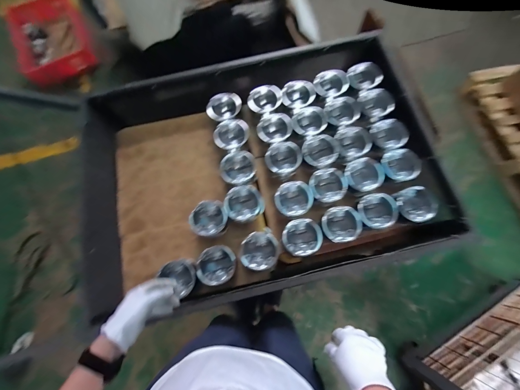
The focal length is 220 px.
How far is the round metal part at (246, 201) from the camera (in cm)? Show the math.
Opposite edges: (224, 203), (264, 203)
True size ≈ 13.7 cm
Size in pixels = 264 − 224 = 40 px
Depth = focal length × true size / size in pixels = 220 × 13.7 / 40 = 75.3 cm
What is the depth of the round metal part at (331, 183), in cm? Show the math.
Opposite edges: (308, 185), (348, 185)
True size ≈ 13.5 cm
Size in pixels = 348 − 308 = 40 px
Depth = focal length × true size / size in pixels = 220 × 13.5 / 40 = 74.2 cm
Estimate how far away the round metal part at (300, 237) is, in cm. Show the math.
Opposite edges: (281, 237), (323, 237)
True size ≈ 13.4 cm
Size in pixels = 323 − 281 = 42 px
Depth = focal length × true size / size in pixels = 220 × 13.4 / 42 = 70.2 cm
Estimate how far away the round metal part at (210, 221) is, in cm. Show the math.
Opposite edges: (188, 218), (227, 218)
True size ≈ 13.1 cm
Size in pixels = 227 − 188 = 39 px
Depth = focal length × true size / size in pixels = 220 × 13.1 / 39 = 73.9 cm
